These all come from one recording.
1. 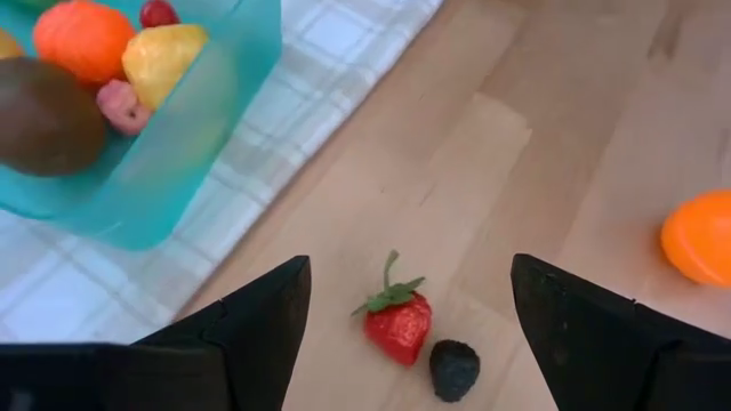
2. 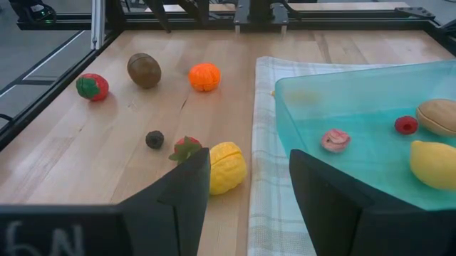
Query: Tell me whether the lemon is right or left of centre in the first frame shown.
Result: left
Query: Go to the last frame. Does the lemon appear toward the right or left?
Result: right
